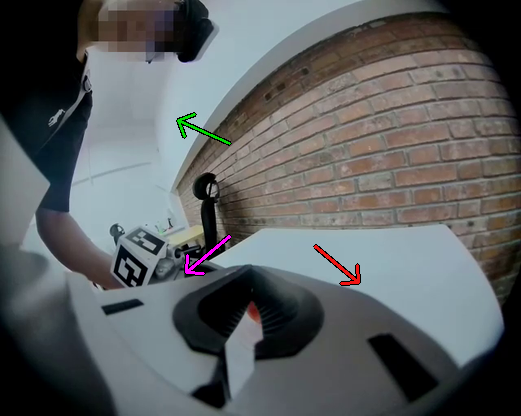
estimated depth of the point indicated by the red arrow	18.7 centimetres.
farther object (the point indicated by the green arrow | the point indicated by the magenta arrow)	The point indicated by the green arrow.
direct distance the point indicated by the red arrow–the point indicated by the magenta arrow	32.4 centimetres.
